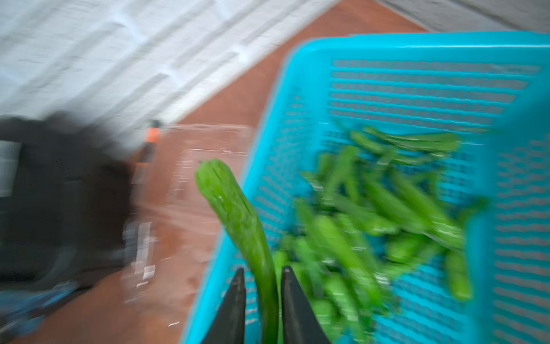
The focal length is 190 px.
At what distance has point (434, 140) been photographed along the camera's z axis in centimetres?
22.3

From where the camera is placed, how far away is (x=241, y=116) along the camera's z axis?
35.4cm

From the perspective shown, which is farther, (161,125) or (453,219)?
(161,125)

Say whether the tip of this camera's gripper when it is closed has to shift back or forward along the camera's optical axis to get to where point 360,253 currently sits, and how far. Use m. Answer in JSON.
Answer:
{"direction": "forward", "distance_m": 0.094}

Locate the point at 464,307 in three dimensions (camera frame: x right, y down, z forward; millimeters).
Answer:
(186, 121, 182)

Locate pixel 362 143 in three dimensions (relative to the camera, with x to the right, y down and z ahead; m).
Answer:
(0.120, -0.033, 0.247)

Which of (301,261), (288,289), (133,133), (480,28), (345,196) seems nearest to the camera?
(288,289)

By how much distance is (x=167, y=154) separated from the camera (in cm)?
37.0

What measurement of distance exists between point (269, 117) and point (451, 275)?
225 mm

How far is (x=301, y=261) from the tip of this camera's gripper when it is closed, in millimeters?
125

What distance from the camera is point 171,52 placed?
1.132 ft

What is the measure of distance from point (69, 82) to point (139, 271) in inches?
11.87

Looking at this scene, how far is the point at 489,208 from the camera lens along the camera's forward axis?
0.647 ft

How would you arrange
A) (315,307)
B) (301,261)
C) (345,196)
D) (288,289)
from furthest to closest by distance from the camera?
(345,196)
(301,261)
(315,307)
(288,289)

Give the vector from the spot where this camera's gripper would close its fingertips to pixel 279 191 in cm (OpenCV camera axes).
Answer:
(1.2, -2.7, 13.2)

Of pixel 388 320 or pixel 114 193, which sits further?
pixel 114 193

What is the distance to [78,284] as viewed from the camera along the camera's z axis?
25.8 cm

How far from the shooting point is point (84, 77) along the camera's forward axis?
1.025 ft

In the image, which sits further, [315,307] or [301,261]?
[301,261]

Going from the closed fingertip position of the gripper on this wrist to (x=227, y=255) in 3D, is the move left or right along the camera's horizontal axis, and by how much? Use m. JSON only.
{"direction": "left", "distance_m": 0.036}

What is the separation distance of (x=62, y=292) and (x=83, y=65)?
0.305m

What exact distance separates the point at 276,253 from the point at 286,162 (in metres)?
0.098

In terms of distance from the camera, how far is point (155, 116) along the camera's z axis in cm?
41.3

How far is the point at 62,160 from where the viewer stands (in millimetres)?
262

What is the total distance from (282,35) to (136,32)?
0.271 meters

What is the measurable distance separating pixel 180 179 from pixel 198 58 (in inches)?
8.70

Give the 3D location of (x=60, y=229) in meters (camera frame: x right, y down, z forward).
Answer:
(-0.239, 0.063, 0.221)
